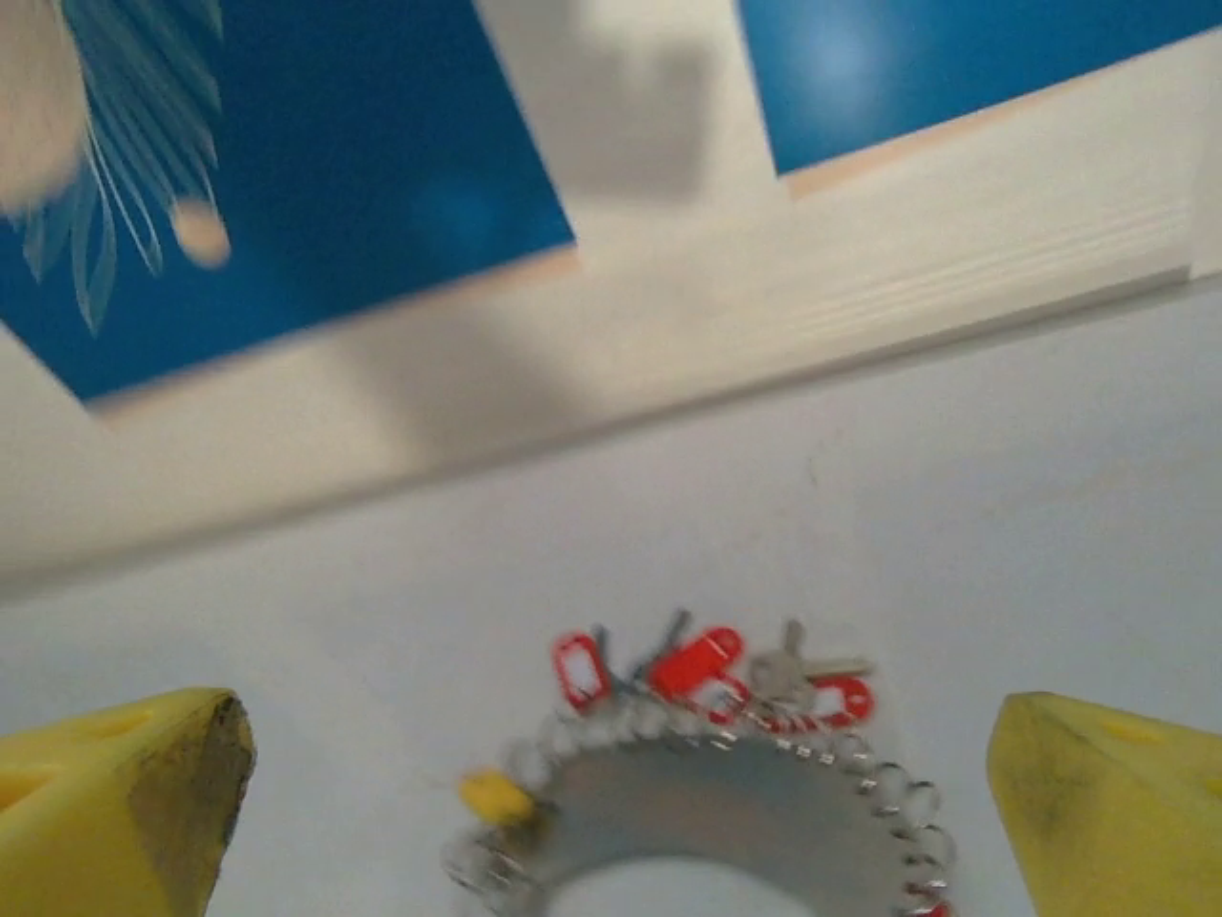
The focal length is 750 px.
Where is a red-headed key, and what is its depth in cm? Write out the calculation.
Location: (715, 650)
Opposite edges: (656, 690), (740, 634)
Span in pixels = √((740 − 656)² + (690 − 634)²) = 101 px
Real span ≈ 4.8 cm
Depth = focal length × real span ÷ span in pixels = 750 × 4.8 ÷ 101 = 35.6 cm
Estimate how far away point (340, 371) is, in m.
0.542
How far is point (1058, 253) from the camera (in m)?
0.443
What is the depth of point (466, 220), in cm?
46.3
